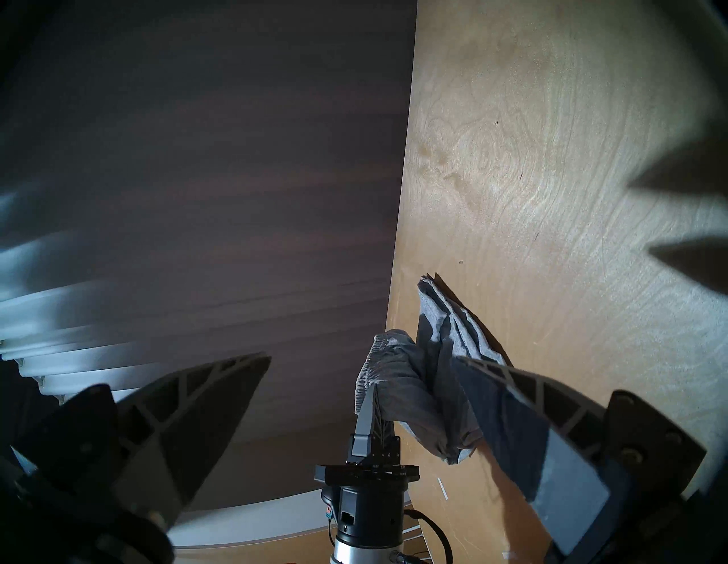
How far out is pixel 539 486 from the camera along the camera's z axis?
0.192 ft

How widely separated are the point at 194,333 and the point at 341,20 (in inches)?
52.92

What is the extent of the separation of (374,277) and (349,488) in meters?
1.064

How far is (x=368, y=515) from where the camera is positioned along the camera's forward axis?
25.4cm

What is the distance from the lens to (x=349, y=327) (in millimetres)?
1499

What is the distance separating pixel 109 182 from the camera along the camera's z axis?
29.19 inches

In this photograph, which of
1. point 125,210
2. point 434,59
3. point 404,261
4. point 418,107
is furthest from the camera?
point 125,210

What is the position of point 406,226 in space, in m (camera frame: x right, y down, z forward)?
(0.078, -0.089, 0.465)

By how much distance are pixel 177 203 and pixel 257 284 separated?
0.442m

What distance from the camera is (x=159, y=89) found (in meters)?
0.630

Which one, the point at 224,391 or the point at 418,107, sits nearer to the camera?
the point at 224,391

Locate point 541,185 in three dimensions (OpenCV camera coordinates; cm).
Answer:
(14.2, -7.4, 20.0)

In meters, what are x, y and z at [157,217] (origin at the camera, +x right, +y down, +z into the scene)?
(-0.687, -0.210, 0.863)

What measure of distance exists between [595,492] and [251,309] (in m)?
1.322

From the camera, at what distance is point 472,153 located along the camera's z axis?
0.271 metres

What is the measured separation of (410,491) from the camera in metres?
0.769

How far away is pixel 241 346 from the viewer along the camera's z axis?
54.68 inches

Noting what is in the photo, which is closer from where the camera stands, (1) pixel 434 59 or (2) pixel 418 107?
(1) pixel 434 59

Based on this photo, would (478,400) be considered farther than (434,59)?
No

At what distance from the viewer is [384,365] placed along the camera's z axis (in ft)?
1.171

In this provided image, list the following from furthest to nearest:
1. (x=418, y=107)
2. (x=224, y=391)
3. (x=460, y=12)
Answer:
(x=418, y=107) > (x=460, y=12) > (x=224, y=391)

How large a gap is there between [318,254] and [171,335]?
80.5 centimetres

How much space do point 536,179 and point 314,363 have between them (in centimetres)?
160.5
